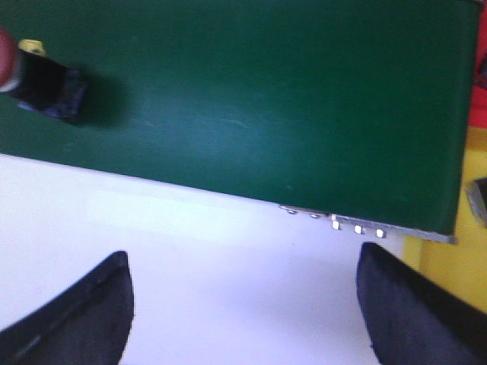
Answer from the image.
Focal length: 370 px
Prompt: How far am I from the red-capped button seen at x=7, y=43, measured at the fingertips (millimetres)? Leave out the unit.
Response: 208

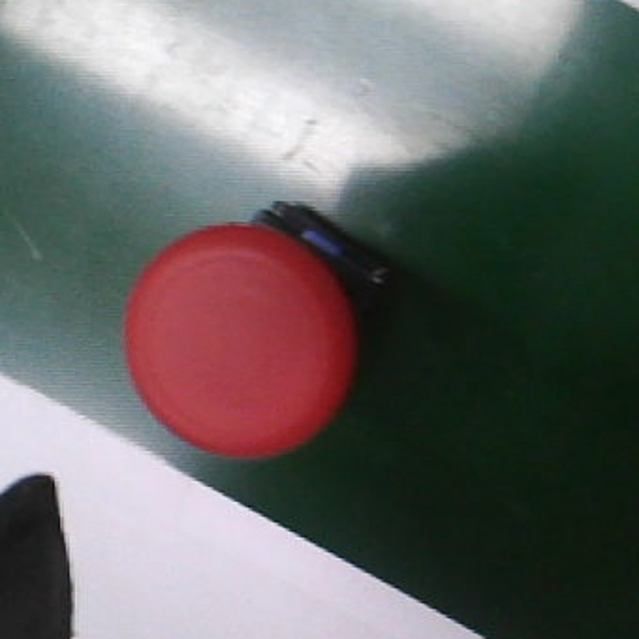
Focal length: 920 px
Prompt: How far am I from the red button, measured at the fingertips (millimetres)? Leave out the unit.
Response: 45

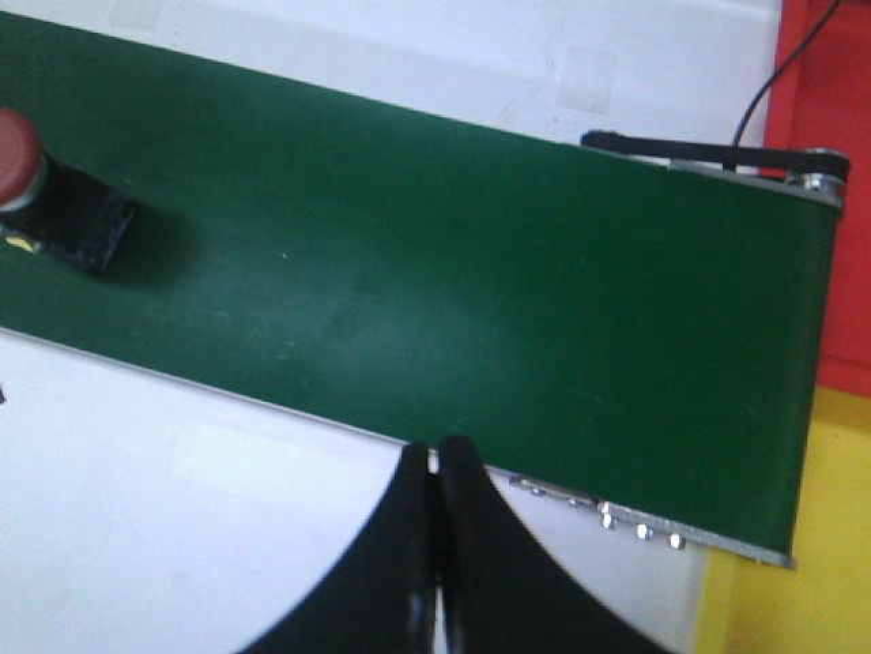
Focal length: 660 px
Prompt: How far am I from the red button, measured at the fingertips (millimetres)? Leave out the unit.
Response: 226

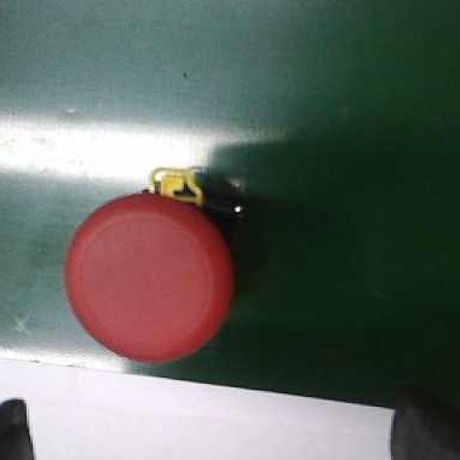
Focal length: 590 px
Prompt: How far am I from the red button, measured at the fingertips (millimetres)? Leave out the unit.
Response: 38

